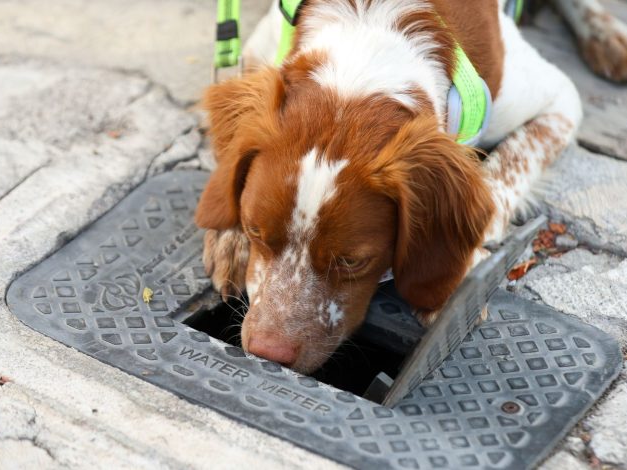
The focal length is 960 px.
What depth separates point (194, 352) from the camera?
247 centimetres

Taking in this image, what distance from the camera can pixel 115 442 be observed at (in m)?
2.18

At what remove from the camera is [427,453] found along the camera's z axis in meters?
2.19

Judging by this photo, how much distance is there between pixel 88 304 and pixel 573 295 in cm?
137

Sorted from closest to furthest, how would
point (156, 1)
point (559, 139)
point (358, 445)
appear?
point (358, 445)
point (559, 139)
point (156, 1)

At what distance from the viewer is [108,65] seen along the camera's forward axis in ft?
12.3

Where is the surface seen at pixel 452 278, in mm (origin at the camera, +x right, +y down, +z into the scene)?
(365, 114, 2514)

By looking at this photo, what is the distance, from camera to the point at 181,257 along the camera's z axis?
2.86 m

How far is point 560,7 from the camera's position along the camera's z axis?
167 inches

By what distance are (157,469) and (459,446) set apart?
0.69 meters

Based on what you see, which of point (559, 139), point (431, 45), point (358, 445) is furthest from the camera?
point (559, 139)

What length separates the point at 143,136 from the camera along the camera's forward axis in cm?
334

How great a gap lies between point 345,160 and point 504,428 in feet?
2.43

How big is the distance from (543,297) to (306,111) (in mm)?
906

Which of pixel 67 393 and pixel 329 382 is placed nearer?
pixel 67 393

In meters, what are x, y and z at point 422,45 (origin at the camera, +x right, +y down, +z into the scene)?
(0.30, -0.52, 2.63)

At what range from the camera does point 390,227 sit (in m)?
2.40

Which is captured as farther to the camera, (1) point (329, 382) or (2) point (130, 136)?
(2) point (130, 136)

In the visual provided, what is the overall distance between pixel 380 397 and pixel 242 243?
2.07 feet

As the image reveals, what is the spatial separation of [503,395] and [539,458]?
9.1 inches

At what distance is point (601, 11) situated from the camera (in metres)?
4.09

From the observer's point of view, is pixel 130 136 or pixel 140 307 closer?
pixel 140 307

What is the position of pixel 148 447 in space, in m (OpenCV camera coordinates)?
(-0.37, 0.48, 2.17)
